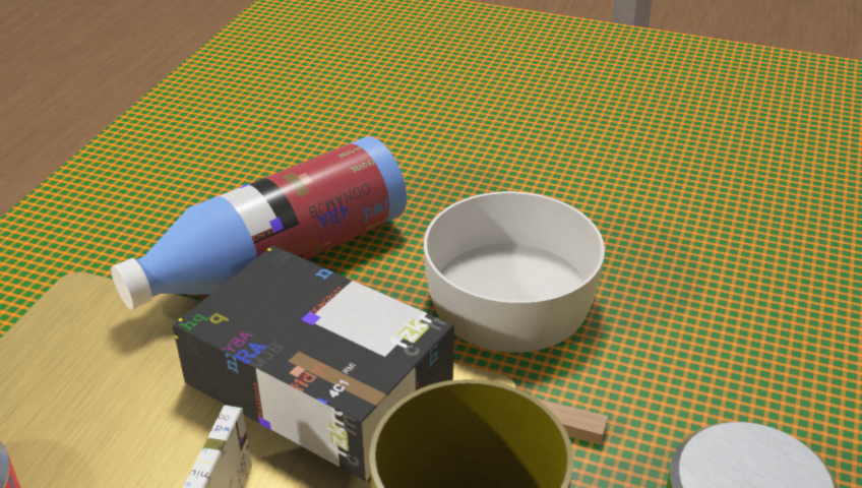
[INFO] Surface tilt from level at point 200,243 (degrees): 43
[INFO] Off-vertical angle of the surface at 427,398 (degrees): 1
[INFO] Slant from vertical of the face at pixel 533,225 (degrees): 7
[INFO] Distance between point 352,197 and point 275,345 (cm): 15
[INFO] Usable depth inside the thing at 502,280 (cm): 4
